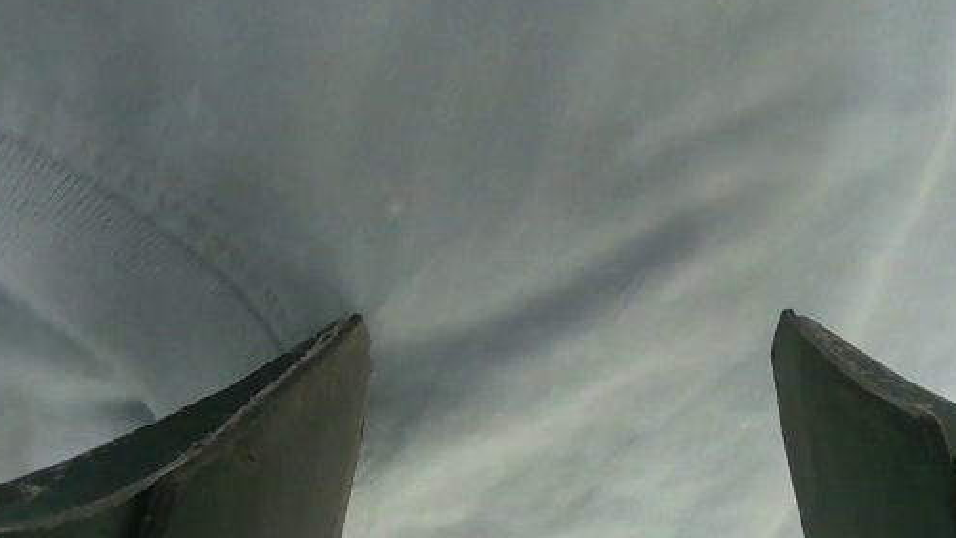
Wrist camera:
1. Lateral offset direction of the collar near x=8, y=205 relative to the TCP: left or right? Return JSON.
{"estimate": "left"}
